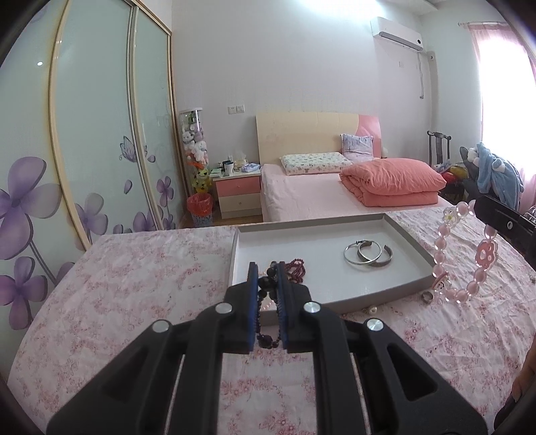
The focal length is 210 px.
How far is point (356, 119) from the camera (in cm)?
201.8
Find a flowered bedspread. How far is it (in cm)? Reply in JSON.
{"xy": [129, 281], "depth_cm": 30.6}
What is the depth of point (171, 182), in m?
1.83
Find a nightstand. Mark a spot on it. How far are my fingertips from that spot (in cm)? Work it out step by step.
Where the fingertips would meet: at (266, 272), depth ≈ 13.1 cm
Nightstand: at (239, 191), depth ≈ 199.1 cm
Ahead = object depth − fingertip depth = 199.1 − 13.1 = 186.0 cm
Right of the fingertips ≈ -27.5 cm
Down from the fingertips ≈ -30.0 cm
Total distance = √(ahead² + right² + down²) = √(186.0² + (-27.5)² + (-30.0)²) = 190.4 cm
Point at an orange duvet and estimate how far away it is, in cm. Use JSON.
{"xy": [386, 181], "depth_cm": 108.6}
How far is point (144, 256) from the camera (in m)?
0.38
